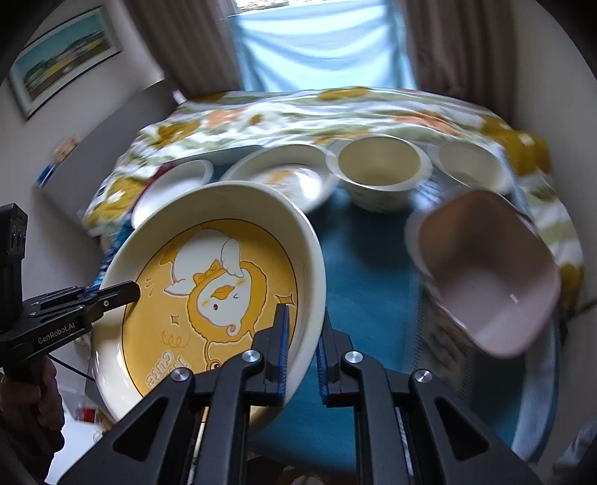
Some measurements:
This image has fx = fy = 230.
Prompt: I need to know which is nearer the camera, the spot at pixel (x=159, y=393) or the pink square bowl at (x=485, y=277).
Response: The spot at pixel (x=159, y=393)

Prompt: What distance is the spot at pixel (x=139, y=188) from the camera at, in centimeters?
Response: 73.5 cm

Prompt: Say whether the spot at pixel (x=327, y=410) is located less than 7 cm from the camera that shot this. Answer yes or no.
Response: No

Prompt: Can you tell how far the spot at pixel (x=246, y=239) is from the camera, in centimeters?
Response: 16.8 cm

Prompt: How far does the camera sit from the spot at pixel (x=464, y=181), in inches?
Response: 9.9 in

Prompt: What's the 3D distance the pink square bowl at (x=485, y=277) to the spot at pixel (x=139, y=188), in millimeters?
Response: 1053 mm

